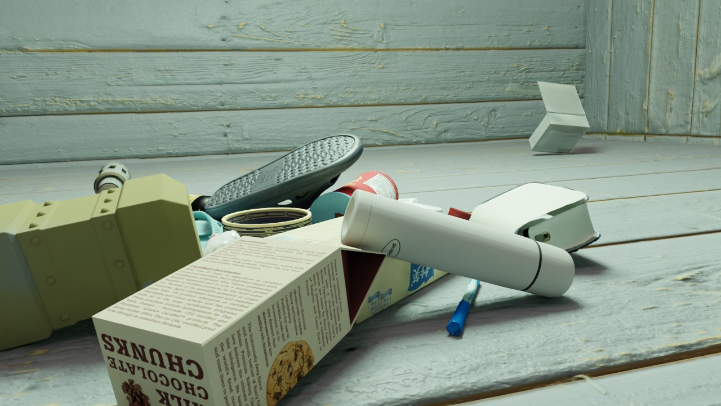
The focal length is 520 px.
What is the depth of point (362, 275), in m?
0.546
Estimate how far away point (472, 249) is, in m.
0.461
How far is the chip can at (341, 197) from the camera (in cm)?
81.1
